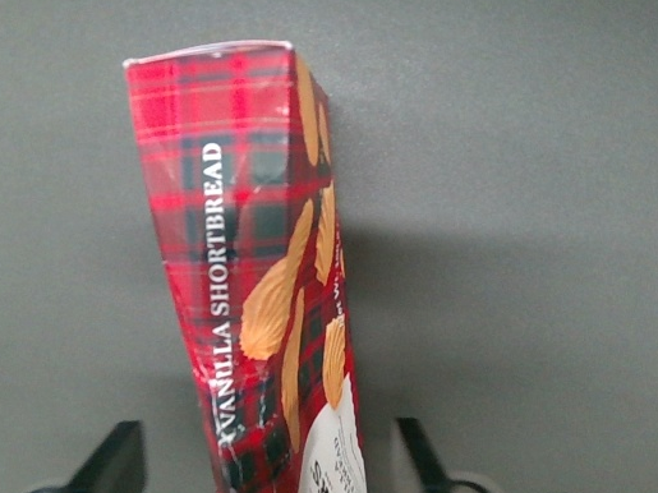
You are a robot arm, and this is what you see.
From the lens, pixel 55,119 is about 0.223 meters away.
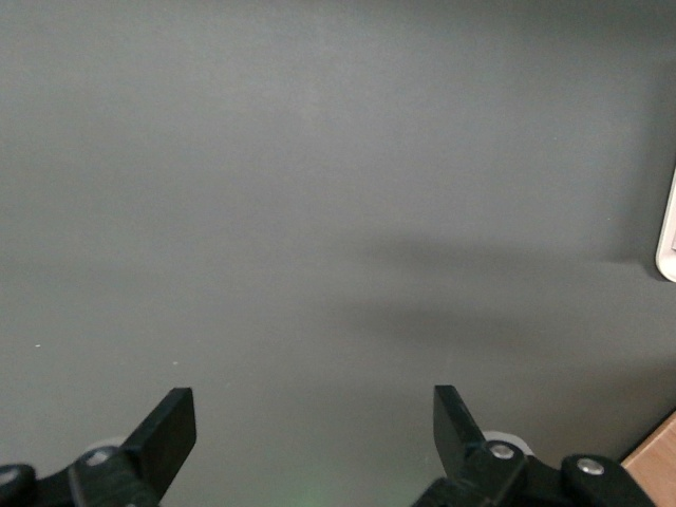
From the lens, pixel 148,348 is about 0.587 meters away.
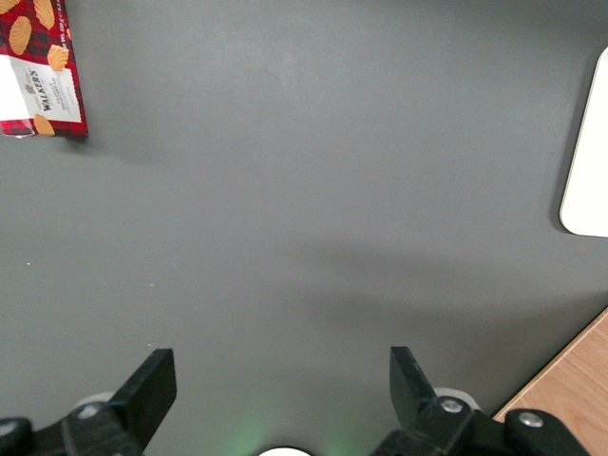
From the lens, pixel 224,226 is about 0.575 meters away.
